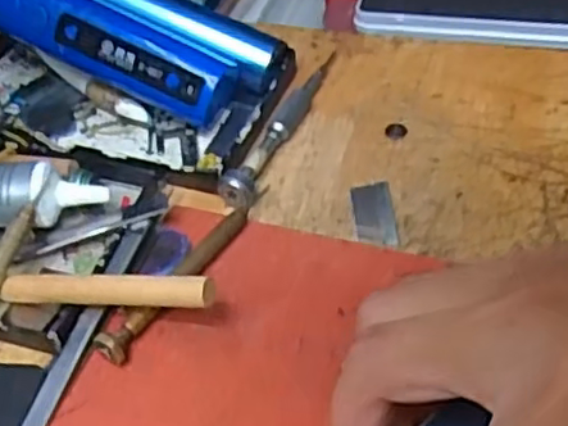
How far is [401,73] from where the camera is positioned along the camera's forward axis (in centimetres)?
43.8

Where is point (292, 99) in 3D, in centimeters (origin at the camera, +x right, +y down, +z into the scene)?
(0.5, -5.8, 41.5)

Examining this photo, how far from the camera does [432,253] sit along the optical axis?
1.162 ft

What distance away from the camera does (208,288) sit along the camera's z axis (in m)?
0.30

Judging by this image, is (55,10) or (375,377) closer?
(375,377)

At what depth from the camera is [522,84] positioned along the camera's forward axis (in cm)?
42.6

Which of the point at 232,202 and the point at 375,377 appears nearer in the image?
the point at 375,377

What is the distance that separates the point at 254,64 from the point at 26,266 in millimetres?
153

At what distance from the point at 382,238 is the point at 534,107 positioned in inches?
4.55

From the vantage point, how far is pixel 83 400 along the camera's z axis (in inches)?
12.19

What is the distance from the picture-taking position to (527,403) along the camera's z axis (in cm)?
21.4

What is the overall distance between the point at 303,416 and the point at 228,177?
0.399ft

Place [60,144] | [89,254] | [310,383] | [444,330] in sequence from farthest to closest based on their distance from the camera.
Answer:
[60,144] > [89,254] > [310,383] > [444,330]

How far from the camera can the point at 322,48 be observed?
46.0cm

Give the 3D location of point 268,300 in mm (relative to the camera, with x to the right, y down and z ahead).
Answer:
(-6, 36, 336)

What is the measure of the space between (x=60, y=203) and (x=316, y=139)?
0.13m

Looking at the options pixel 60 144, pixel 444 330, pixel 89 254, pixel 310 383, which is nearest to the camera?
pixel 444 330

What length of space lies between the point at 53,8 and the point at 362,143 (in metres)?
0.17

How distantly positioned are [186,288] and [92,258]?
77mm

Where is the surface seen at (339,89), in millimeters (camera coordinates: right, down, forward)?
(30, -67, 436)

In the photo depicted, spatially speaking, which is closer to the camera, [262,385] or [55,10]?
[262,385]

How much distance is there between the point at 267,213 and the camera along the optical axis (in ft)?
1.24

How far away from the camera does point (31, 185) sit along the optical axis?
0.35 metres
